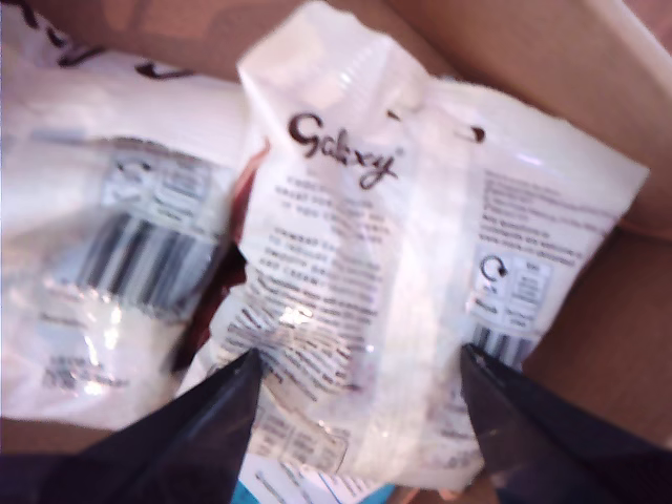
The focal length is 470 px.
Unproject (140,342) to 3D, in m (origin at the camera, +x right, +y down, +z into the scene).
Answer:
(-0.053, 0.022, 0.123)

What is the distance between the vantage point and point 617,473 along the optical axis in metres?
0.067

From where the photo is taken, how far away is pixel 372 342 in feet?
0.403

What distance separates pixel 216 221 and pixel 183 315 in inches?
1.11

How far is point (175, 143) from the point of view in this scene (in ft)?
0.373

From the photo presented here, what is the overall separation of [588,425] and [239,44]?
0.421 feet

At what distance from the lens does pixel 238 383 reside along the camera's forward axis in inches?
4.38

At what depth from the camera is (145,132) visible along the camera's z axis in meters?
0.113

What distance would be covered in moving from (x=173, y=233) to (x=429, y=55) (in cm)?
9.3

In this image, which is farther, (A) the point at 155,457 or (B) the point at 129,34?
(B) the point at 129,34

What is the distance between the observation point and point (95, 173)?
0.353 ft

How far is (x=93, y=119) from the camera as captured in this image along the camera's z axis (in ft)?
0.364

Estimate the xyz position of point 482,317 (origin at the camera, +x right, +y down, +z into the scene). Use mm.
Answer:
(36, 16, 124)

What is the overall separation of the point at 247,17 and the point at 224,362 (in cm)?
9.7

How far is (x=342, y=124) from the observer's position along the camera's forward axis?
0.118 meters

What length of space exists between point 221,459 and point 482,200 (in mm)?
89

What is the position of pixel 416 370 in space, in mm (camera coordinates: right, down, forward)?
(19, 29, 122)

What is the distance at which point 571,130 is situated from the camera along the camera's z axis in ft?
0.422

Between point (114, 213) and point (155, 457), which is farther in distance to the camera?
point (114, 213)

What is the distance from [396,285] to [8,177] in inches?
3.58

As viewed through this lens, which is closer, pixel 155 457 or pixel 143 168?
pixel 155 457
